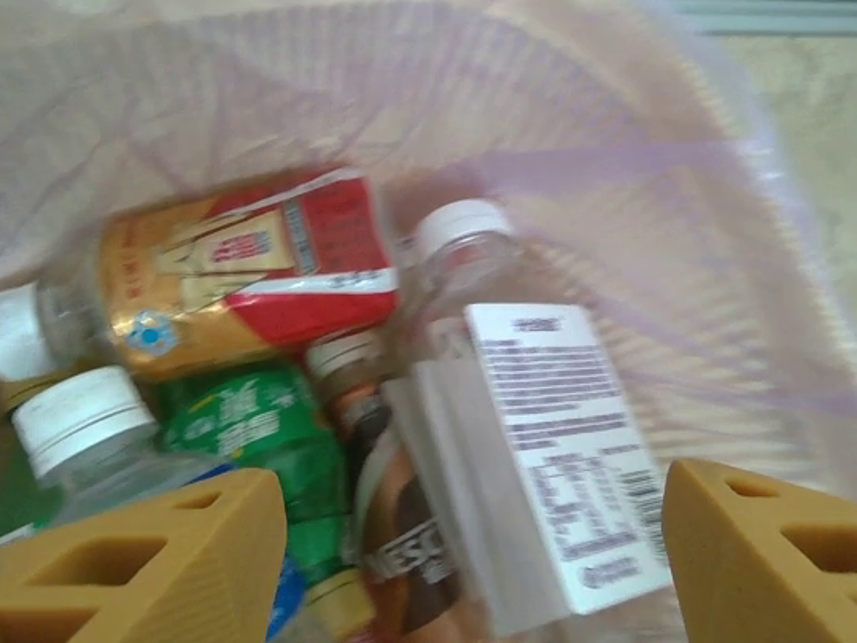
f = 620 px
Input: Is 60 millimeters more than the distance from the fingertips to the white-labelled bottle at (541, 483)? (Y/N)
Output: N.
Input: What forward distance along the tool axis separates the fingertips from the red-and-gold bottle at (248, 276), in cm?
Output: It's 11.1 centimeters.
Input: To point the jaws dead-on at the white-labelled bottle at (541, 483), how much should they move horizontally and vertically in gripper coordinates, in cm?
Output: The gripper should go 2.1 centimeters right and 5.8 centimeters down.
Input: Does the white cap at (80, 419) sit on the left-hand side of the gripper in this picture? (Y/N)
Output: Y.
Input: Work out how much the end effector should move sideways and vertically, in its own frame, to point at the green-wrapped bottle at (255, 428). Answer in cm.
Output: The alignment correction needed for the green-wrapped bottle at (255, 428) in the gripper's own frame is 7.7 centimeters left and 8.0 centimeters down.
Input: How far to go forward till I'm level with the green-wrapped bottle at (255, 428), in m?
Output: The green-wrapped bottle at (255, 428) is 0.105 meters ahead.
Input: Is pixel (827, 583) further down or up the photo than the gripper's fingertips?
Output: In the photo, pixel (827, 583) appears further down.
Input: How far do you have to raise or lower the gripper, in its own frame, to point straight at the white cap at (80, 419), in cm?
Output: The up/down offset of the white cap at (80, 419) from the tool axis, in the gripper's own frame, is 4.4 centimeters down.
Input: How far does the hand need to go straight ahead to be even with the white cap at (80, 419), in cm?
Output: About 6.7 centimeters.
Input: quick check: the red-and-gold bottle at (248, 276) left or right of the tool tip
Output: Looks like left.
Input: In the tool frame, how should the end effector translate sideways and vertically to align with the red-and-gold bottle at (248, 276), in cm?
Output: The in-plane displacement from the gripper axis to the red-and-gold bottle at (248, 276) amounts to 7.2 centimeters left and 2.1 centimeters down.
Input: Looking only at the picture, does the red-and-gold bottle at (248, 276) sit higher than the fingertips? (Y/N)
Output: Y.
